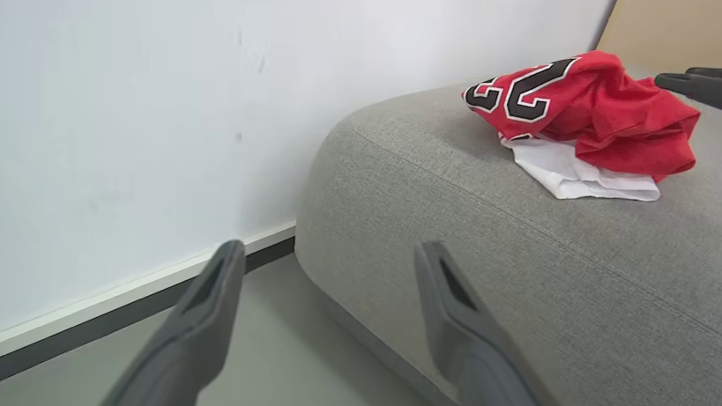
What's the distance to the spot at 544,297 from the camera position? About 37.2 cm
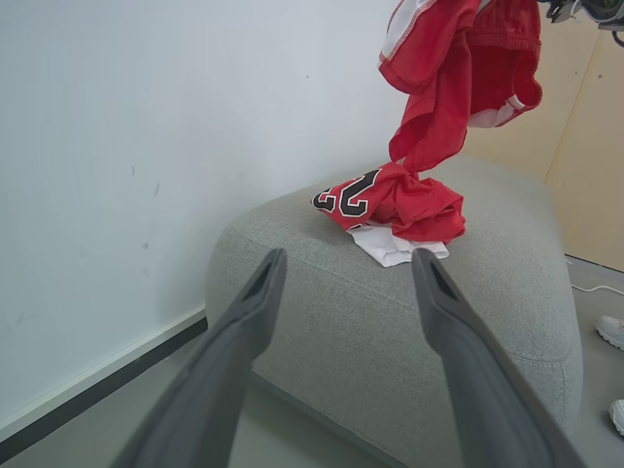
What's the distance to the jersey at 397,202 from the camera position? About 39.6 cm
